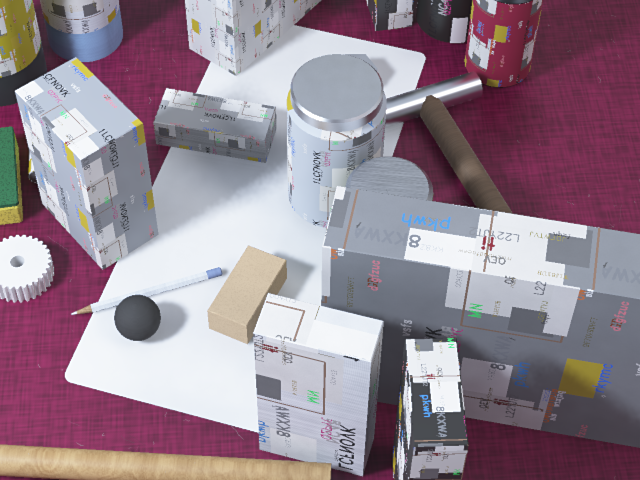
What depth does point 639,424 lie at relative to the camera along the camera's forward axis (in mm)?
1123

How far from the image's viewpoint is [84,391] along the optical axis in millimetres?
1180

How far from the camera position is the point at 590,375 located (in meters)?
1.080

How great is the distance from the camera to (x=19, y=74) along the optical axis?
4.415 feet

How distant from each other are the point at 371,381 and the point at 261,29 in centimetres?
48.6

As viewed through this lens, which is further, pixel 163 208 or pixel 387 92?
pixel 387 92

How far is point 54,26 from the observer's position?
4.509ft

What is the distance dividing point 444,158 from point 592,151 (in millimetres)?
143

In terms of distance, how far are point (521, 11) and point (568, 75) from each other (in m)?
0.126

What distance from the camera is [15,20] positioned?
129.6 centimetres

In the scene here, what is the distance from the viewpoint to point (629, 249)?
1.015m

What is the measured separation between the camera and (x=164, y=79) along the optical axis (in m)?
1.392

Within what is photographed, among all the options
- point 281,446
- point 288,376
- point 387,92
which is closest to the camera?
point 288,376

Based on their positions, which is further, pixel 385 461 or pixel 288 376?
pixel 385 461

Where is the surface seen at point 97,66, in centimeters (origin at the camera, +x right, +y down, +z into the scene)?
(-22.3, -17.4, 140.2)

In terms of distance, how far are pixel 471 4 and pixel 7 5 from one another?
0.446 meters

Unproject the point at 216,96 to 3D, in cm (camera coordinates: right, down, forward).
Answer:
(-10.2, -14.1, 137.9)

